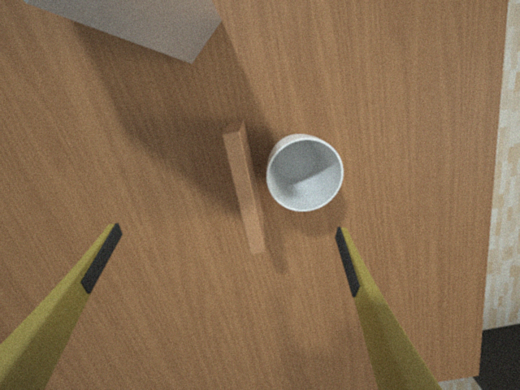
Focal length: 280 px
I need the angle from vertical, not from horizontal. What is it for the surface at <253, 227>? 90 degrees
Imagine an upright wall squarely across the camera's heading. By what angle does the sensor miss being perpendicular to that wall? 21 degrees
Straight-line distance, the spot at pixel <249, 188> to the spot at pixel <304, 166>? 9.3 cm
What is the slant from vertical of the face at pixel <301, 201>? 4 degrees
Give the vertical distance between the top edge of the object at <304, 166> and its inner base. 6.1 cm
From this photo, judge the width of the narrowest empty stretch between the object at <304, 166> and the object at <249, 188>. 1.2 cm
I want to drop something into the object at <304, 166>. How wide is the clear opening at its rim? 6.0 cm
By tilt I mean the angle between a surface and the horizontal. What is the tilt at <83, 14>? 90 degrees
